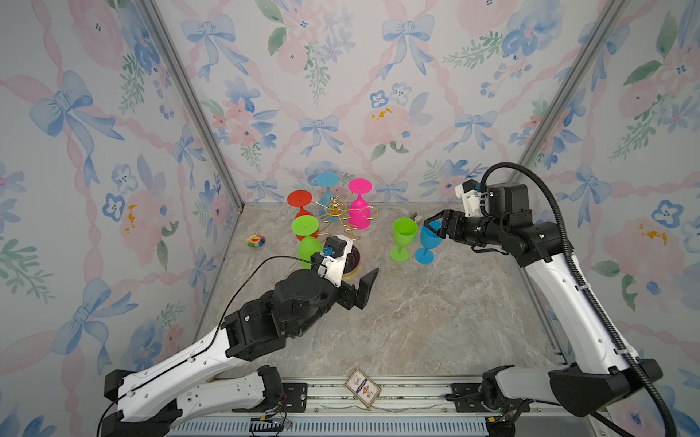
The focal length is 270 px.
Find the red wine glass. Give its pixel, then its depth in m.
(300, 198), 0.827 m
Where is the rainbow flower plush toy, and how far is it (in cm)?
(254, 240), 108.5 cm
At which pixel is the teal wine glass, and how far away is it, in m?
(327, 180), 0.881 m
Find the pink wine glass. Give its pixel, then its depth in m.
(359, 209), 0.813 m
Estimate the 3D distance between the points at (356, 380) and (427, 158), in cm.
83.8
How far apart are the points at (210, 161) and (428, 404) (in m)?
1.100
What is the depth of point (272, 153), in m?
1.070
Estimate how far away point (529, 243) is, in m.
0.462
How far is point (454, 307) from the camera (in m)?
0.930
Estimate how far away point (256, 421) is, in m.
0.739
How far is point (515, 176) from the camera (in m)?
1.118
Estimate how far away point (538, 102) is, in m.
0.913
